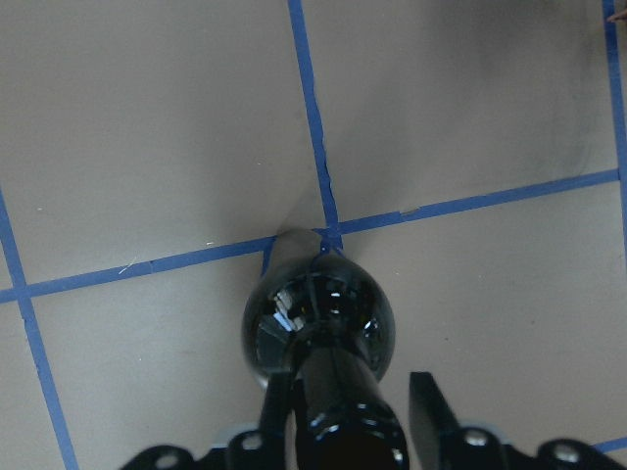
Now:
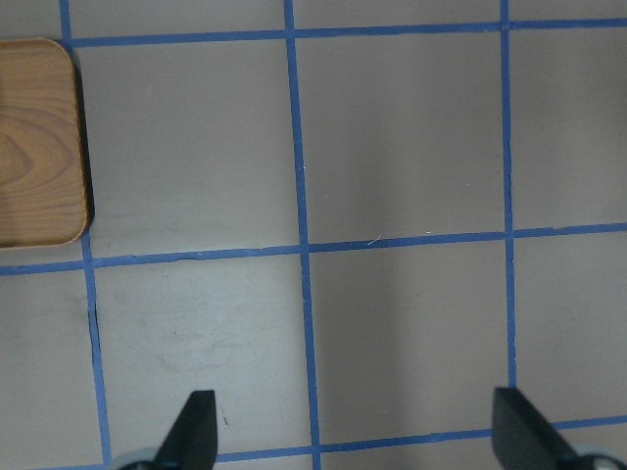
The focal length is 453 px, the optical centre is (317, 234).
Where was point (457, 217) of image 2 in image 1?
[249, 216]
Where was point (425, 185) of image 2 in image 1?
[192, 173]
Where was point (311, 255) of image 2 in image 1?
[34, 300]
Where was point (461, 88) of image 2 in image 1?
[224, 15]
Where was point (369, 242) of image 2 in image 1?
[121, 269]
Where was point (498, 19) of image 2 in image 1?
out of view
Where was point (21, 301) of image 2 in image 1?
out of view
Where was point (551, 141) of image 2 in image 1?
[377, 82]
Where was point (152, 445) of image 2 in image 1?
out of view
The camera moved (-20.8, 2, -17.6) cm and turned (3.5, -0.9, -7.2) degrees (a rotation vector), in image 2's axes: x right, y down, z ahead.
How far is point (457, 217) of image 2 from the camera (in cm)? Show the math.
Match in image 1: (249, 216)
Lens distortion: small
Corrected for the turn = (249, 216) rotated by (-3.5, 0.9, 7.2) degrees = (257, 236)
Shift in x = 257 - 457 = -200 px
Pixels from centre = 257 - 317 = -60 px
Depth = (focal length * move right - pixels from centre * move ahead) / shift = (453 * (-20.8) - (-60) * (-17.6)) / (-200) = (-9422.4 - 1056) / (-200) = -10478.4 / (-200) = 52.4 cm
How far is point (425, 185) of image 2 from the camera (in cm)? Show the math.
Match in image 1: (192, 173)
Lens distortion: small
Corrected for the turn = (192, 173) rotated by (-3.5, 0.9, 7.2) degrees = (207, 187)
Shift in x = 207 - 425 = -218 px
Pixels from centre = 207 - 317 = -110 px
Depth = (focal length * move right - pixels from centre * move ahead) / shift = (453 * (-20.8) - (-110) * (-17.6)) / (-218) = (-9422.4 - 1936) / (-218) = -11358.4 / (-218) = 52.1 cm
